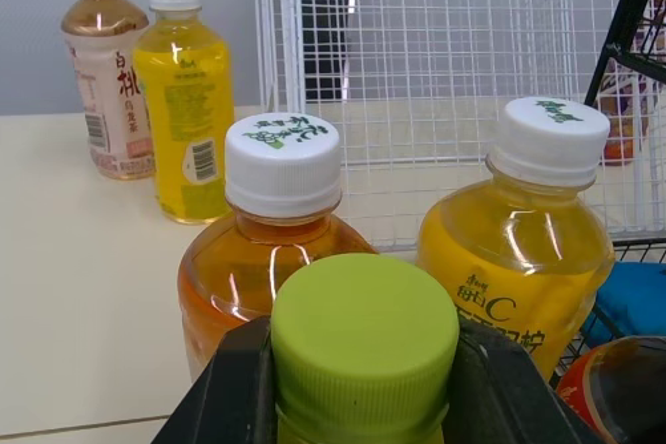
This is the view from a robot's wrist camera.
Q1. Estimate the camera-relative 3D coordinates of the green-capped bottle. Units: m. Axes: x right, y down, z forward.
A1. [0.009, 0.007, 0.083]

